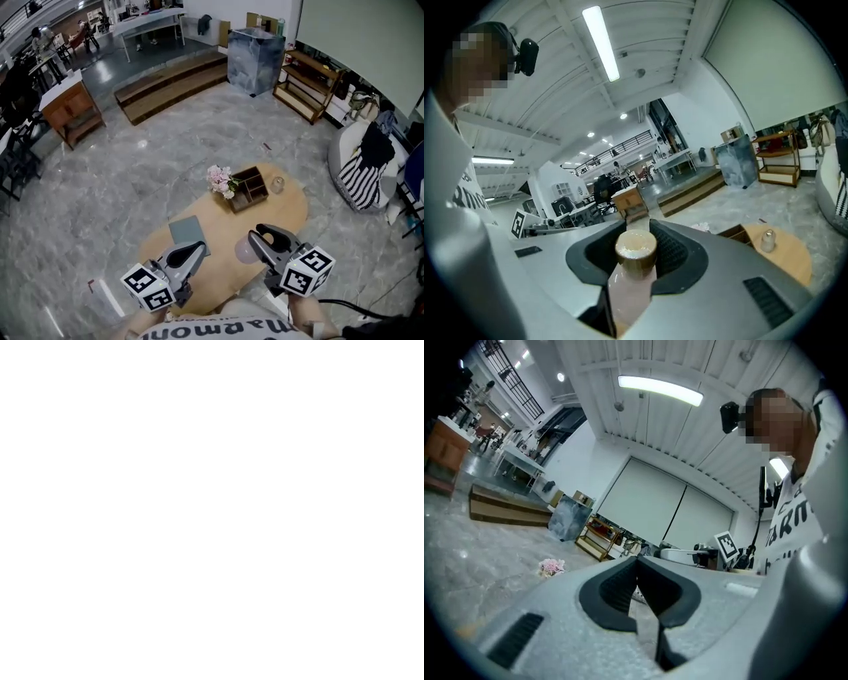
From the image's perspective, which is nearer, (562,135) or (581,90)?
(581,90)

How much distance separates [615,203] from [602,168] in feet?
12.376

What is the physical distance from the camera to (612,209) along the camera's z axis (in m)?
2.983

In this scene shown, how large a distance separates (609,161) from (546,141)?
3.513 metres

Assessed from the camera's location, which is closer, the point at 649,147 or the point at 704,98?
the point at 704,98

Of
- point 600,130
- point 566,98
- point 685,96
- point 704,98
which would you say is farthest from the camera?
point 600,130

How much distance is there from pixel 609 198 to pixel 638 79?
340.4 centimetres

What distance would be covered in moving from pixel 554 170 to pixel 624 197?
469.0 centimetres

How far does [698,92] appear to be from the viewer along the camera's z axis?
1.818 meters

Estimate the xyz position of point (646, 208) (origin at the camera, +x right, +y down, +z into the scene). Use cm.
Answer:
(25.4, 94.6, 232.8)

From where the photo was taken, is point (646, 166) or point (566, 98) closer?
point (566, 98)

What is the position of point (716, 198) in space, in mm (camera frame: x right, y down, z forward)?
(1450, 507, 1470)

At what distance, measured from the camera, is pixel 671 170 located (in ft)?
12.415

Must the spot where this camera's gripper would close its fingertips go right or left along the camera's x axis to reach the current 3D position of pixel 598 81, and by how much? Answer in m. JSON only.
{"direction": "left", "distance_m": 0.692}

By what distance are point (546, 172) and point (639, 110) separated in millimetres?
5577

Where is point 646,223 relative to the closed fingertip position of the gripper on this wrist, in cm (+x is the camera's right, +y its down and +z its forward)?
(22.9, 107.0, 186.4)

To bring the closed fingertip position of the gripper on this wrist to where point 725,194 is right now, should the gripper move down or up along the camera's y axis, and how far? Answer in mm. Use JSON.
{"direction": "down", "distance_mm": 392}

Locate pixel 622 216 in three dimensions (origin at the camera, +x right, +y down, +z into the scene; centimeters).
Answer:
(-34.1, 113.3, 226.9)

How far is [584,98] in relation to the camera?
1.690 metres

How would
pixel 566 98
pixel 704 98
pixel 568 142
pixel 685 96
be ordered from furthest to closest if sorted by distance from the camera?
pixel 568 142 > pixel 685 96 > pixel 704 98 > pixel 566 98

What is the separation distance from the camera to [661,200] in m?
2.256

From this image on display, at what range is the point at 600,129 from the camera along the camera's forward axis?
4.731 m

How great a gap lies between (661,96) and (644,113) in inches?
100.12

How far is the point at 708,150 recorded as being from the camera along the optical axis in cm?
245.4

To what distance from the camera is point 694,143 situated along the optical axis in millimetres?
3133

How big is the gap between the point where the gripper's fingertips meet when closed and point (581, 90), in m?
2.455

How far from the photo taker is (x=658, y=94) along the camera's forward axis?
94.99 inches
